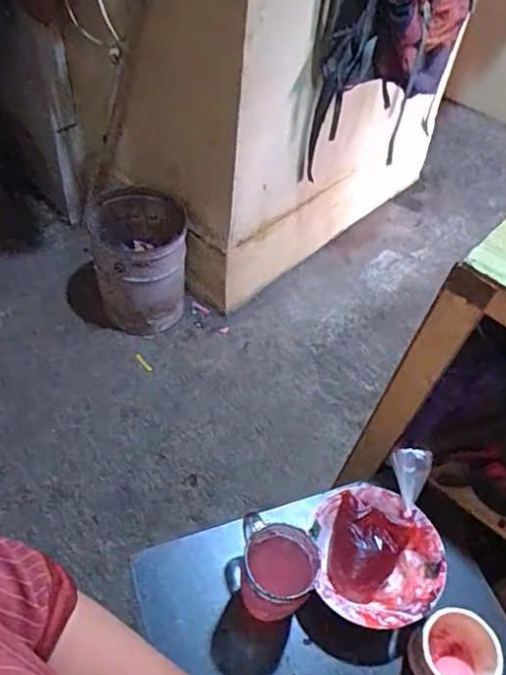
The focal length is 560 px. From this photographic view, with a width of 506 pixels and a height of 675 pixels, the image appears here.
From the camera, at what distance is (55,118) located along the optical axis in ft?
6.259

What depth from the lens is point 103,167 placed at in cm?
194.4

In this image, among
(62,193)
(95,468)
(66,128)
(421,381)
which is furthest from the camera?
(62,193)

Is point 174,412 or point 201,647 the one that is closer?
point 201,647

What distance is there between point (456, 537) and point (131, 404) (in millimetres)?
1142

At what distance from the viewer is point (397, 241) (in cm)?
232.5

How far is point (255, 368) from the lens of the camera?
1.818m

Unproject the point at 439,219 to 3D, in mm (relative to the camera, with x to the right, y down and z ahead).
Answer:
(796, -500, 2473)

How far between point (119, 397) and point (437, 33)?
4.440 ft

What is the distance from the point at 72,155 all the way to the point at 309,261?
0.935m

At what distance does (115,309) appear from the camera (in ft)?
6.022

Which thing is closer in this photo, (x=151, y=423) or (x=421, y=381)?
(x=421, y=381)

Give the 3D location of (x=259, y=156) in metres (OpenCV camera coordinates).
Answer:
(0.017, -0.511, 1.629)

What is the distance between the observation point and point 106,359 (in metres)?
1.810

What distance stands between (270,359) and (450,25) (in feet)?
3.455

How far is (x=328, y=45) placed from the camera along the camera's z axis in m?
1.512

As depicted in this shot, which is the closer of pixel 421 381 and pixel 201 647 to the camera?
pixel 201 647

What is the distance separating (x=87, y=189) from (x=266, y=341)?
34.70 inches

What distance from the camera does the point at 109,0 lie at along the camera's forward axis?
5.001 feet

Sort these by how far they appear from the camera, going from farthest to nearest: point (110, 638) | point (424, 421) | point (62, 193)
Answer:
point (62, 193), point (424, 421), point (110, 638)

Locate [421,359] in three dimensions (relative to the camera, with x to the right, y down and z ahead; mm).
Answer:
(198, 27, 668)

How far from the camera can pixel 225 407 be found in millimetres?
1712

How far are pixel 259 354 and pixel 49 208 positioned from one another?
1.016 m
